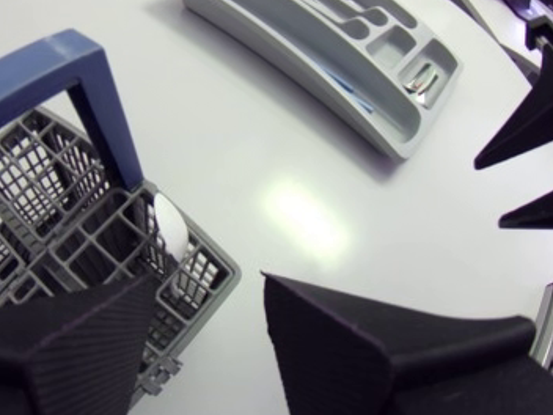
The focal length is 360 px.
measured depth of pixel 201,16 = 404 mm
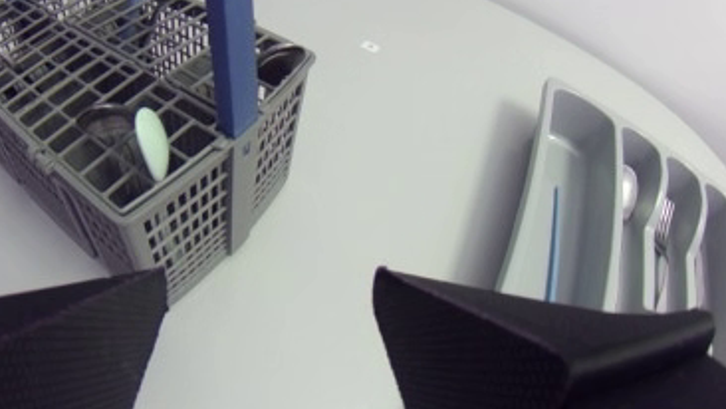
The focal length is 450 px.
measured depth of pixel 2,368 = 41 mm
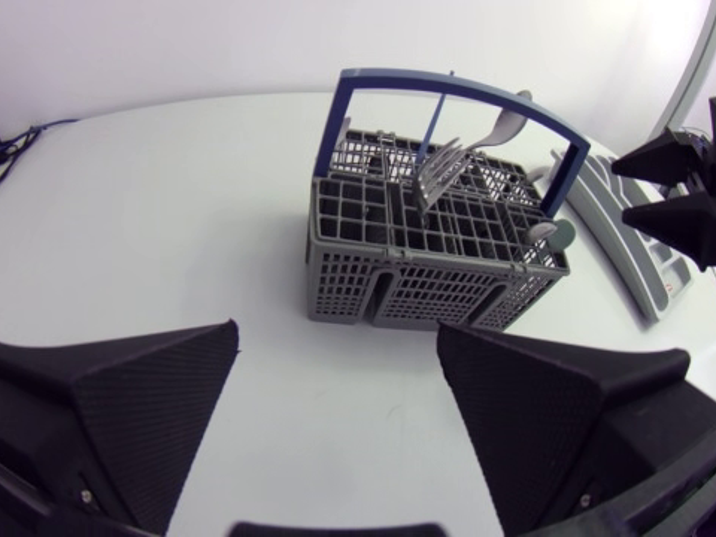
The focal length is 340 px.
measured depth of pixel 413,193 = 264 mm
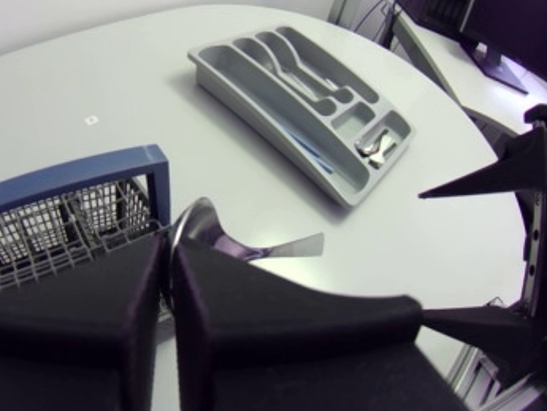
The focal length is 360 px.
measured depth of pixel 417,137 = 704 mm
